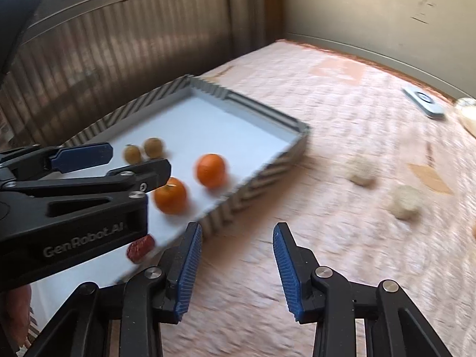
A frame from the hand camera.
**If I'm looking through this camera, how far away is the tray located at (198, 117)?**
approx. 0.303 metres

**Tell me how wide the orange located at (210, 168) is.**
approx. 0.027 metres

